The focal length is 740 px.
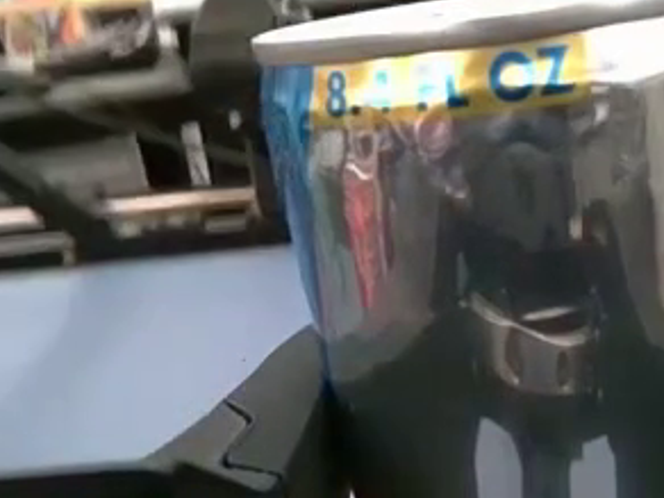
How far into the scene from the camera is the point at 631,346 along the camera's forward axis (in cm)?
6.8

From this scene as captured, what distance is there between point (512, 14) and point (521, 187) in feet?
0.05

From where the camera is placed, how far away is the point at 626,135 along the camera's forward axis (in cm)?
6.3

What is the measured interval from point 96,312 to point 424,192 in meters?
0.47

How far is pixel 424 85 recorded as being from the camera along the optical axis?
6.7 cm

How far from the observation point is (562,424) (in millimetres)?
70

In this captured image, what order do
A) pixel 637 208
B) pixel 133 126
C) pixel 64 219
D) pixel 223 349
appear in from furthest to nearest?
pixel 133 126 > pixel 64 219 > pixel 223 349 > pixel 637 208

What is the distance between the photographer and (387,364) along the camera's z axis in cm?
7.6

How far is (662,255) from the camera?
6.7cm

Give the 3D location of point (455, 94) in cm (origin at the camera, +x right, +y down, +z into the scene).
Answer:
(1.1, -1.4, 6.5)

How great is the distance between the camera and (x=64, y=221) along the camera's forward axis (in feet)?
1.91

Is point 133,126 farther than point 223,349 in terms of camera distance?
Yes

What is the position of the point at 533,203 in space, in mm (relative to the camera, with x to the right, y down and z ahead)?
(18, -4, 65)

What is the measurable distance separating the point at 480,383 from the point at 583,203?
0.067 ft

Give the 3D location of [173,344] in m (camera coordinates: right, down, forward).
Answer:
(-0.087, 0.054, 0.447)

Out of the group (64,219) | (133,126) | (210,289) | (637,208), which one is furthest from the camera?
(133,126)

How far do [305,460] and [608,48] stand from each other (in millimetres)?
48

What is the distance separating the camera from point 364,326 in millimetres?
77

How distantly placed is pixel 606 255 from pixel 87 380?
0.40 meters

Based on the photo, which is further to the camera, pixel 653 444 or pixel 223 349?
pixel 223 349

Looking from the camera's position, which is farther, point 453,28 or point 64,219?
point 64,219

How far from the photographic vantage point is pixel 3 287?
58.7 cm
